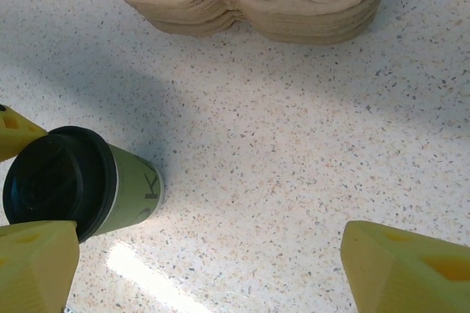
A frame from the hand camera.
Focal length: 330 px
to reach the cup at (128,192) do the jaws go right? Nope.
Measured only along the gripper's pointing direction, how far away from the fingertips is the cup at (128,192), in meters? 0.125m.
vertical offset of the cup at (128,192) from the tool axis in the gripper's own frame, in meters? 0.087m down.
